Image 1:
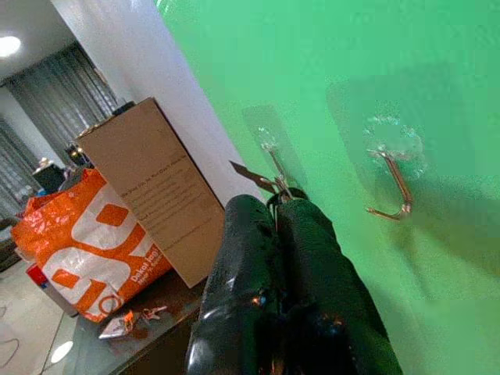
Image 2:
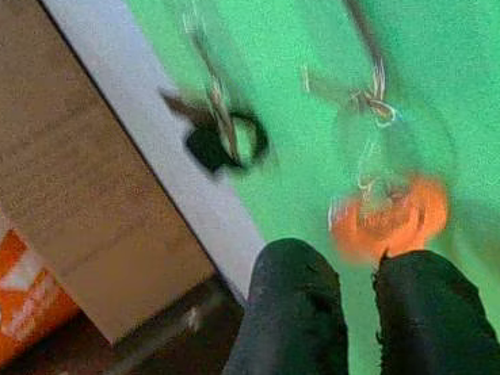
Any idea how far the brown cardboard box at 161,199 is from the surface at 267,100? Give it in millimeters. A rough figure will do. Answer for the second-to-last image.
approx. 525 millimeters
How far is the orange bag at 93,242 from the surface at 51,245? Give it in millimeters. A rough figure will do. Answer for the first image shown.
approx. 98 millimeters
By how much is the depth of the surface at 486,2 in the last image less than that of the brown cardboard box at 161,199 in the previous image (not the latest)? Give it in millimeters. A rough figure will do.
578 millimeters
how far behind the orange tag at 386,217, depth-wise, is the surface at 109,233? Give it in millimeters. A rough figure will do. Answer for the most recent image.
approx. 547 millimeters
